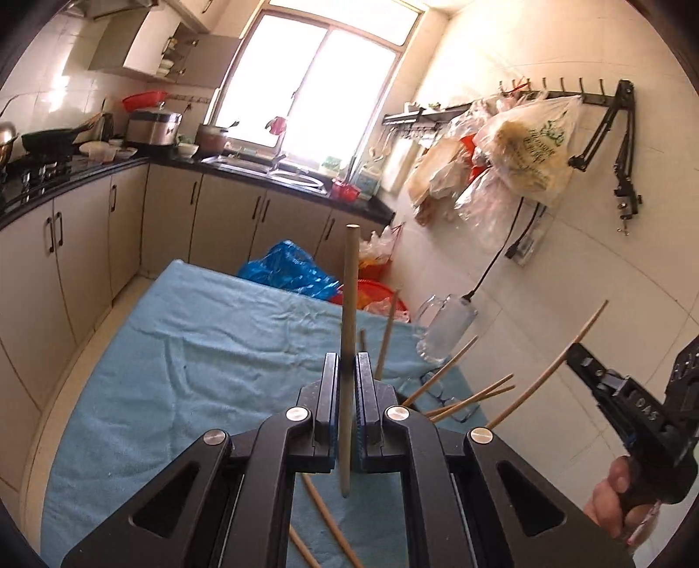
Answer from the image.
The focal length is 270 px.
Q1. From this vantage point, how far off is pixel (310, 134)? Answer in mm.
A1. 1693 millimetres.

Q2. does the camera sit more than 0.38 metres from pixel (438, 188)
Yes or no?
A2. Yes.

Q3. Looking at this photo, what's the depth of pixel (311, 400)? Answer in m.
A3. 0.089 metres.

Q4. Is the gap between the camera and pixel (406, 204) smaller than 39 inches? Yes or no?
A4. No.

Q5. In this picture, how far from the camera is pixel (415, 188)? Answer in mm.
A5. 1092 millimetres.

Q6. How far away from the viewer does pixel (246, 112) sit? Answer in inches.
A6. 59.8 inches.

